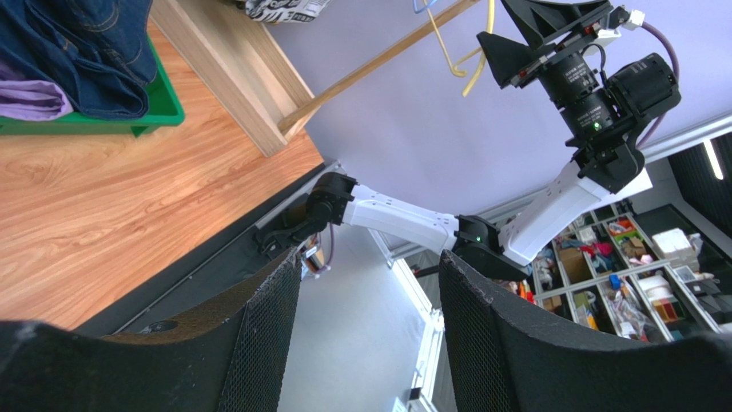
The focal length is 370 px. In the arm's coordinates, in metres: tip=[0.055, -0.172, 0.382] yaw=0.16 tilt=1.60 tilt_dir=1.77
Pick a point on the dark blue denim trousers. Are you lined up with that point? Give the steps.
Dark blue denim trousers: pixel (75, 44)
Spot straight below the gripper: (8, 406)
Gap right in the image ≈ -0.150 m, ignoring height (the point only appears right of the landing spot because of the viewpoint)
Gap up in the image ≈ 0.310 m
Image right, in the arm's axes = (cos(yaw), sin(yaw)) = (cos(0.16), sin(0.16)) = (0.987, 0.159)
Image up, in the arm's axes = (-sin(yaw), cos(yaw)) = (-0.159, 0.987)
Move = gap right * image right + gap up * image up = -0.150 * (0.987, 0.159) + 0.310 * (-0.159, 0.987) = (-0.197, 0.282) m
Target = tip + move = (0.055, -0.172) + (-0.197, 0.282) = (-0.142, 0.110) m
Distance to move = sqrt((-0.197)^2 + 0.282^2) = 0.344 m
Lined up (within 0.02 m)? 0.344 >= 0.02, so no
